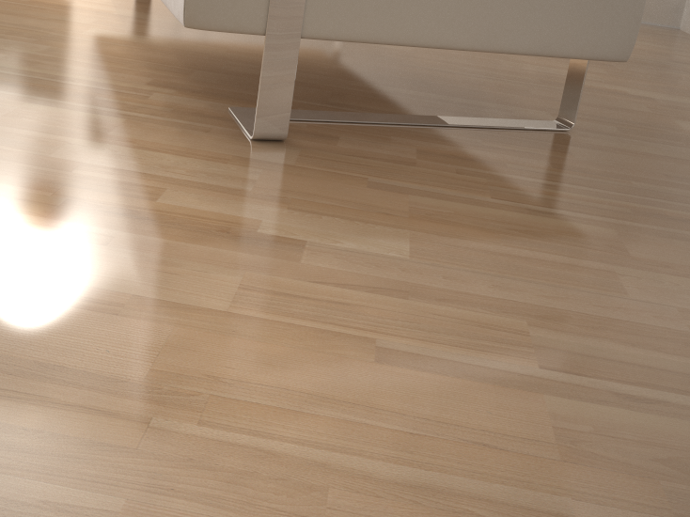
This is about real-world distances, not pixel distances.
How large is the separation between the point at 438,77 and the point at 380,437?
1537mm

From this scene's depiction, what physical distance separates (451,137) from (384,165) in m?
0.28

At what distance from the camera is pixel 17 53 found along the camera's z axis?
5.64 ft

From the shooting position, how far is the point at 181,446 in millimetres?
677

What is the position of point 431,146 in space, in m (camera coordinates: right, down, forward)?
(0.16, -0.21, 1.53)

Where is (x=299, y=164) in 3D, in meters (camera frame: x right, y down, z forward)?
(-0.07, -0.15, 1.33)

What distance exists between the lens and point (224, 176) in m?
1.22

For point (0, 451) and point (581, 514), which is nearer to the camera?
point (0, 451)

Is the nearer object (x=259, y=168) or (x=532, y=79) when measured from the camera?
(x=259, y=168)

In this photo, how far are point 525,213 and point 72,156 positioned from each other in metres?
0.69

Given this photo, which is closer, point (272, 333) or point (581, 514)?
point (581, 514)

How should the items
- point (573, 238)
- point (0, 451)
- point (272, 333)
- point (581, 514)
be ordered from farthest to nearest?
1. point (573, 238)
2. point (272, 333)
3. point (581, 514)
4. point (0, 451)

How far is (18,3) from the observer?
7.36ft

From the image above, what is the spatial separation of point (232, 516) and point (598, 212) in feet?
2.91

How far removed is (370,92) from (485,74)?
0.53m

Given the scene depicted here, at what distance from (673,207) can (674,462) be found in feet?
2.44

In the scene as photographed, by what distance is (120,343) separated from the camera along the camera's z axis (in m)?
0.79

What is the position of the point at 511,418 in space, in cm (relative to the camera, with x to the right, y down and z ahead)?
(15, 14, 78)

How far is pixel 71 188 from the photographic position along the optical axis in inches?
43.2

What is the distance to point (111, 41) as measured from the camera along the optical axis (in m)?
1.95

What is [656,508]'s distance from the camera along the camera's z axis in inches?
27.8

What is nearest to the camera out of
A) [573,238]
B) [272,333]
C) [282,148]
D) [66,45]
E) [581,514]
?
[581,514]

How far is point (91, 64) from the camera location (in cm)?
172
